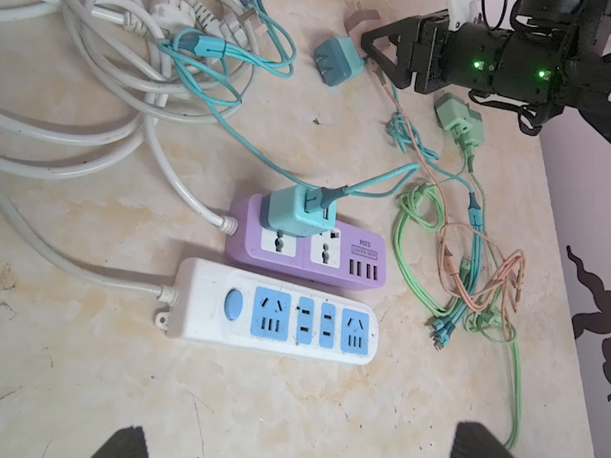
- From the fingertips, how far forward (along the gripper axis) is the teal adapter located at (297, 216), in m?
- ~0.204 m.
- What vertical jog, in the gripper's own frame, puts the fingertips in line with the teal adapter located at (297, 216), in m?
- 0.050 m down.
